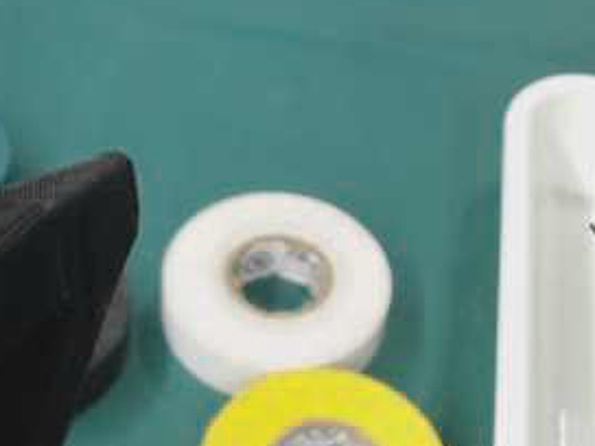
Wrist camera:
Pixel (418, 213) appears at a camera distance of 51.2 cm.
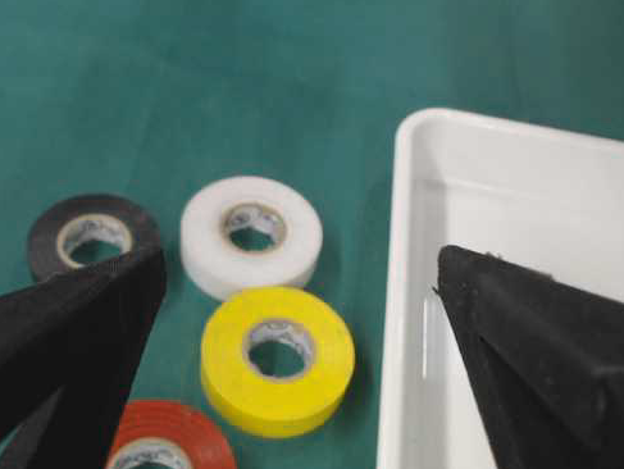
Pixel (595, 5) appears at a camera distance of 66.4 cm.
